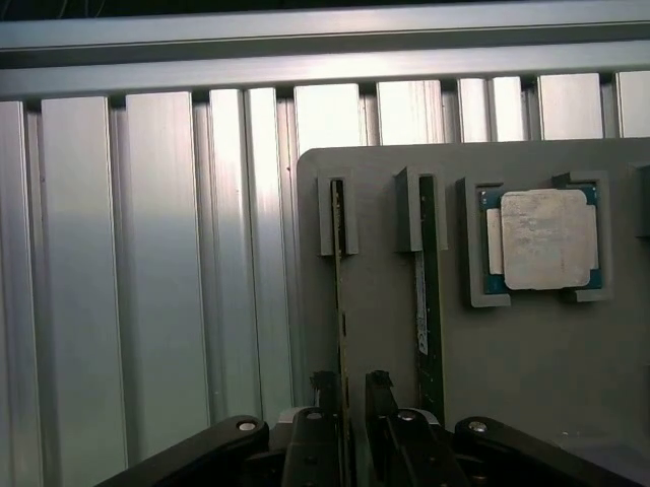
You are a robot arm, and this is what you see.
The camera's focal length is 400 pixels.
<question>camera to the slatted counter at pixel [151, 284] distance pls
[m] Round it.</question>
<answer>around 0.19 metres</answer>
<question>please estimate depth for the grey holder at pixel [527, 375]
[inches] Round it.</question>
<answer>around 7 inches</answer>
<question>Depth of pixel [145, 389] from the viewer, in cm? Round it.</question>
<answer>around 19 centimetres</answer>
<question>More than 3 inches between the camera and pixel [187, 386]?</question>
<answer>yep</answer>
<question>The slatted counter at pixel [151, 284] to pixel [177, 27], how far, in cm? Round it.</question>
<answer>around 12 centimetres</answer>
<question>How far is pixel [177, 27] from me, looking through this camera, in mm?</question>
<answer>around 189 millimetres</answer>
